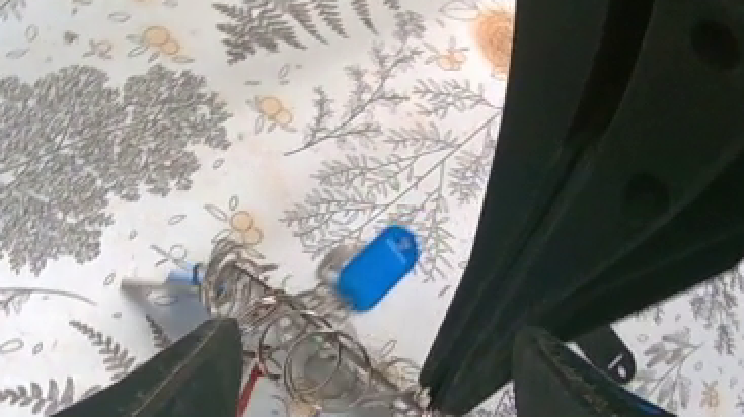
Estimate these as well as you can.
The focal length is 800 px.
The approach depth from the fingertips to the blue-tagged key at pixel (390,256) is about 14.3 centimetres.
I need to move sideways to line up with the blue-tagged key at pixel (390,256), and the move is 0.4 centimetres right.
